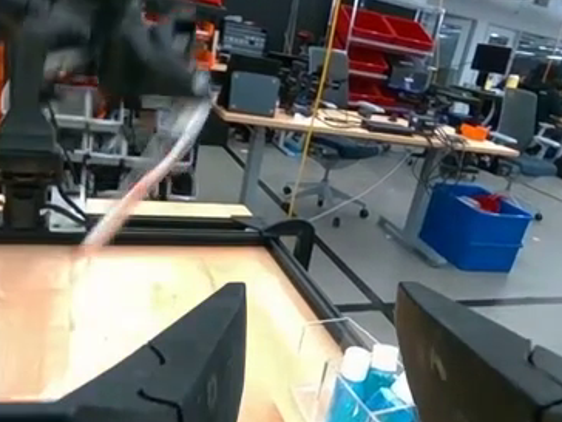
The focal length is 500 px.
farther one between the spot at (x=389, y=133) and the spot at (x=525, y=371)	The spot at (x=389, y=133).
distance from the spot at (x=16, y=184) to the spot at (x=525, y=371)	0.72m.
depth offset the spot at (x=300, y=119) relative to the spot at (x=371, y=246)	-0.69m.
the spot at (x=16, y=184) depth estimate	0.66m.
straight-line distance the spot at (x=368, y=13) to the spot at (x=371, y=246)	2.90m.
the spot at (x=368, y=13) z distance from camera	5.05m.
